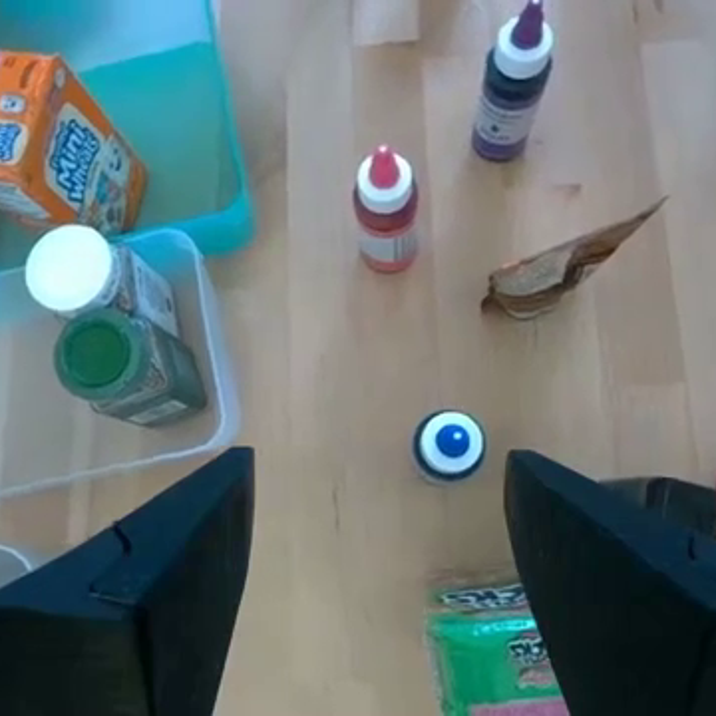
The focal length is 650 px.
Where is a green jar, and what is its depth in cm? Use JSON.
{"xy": [124, 364], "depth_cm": 30.3}
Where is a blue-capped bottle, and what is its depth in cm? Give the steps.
Position in the image: (446, 436)
Endpoints: (448, 410), (448, 484)
Span in the image = 484 - 410 = 74 px
Physical span: about 3.5 cm
Distance from the camera = focal length * physical span / span in the image = 650 * 3.5 / 74 = 30.7 cm
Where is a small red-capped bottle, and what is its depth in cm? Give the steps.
Position in the image: (384, 195)
Endpoints: (355, 208), (416, 208)
Span in the image = 416 - 355 = 61 px
Physical span: about 3.2 cm
Distance from the camera = focal length * physical span / span in the image = 650 * 3.2 / 61 = 34.1 cm
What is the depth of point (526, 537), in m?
0.095
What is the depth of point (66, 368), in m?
0.304
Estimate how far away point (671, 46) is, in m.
0.416
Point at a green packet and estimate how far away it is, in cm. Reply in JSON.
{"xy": [496, 677], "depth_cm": 24.2}
